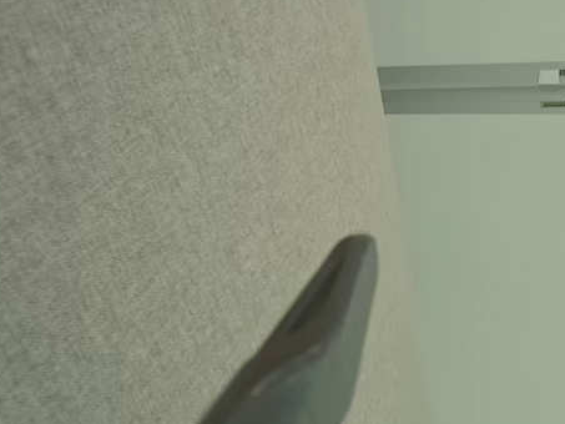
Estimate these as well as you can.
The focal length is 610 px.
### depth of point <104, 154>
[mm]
184 mm

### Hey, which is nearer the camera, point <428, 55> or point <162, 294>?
point <162, 294>

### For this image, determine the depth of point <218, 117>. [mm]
227 mm

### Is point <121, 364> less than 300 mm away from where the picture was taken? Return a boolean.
true

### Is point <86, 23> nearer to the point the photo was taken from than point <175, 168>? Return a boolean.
true

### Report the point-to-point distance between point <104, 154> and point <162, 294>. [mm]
47 mm

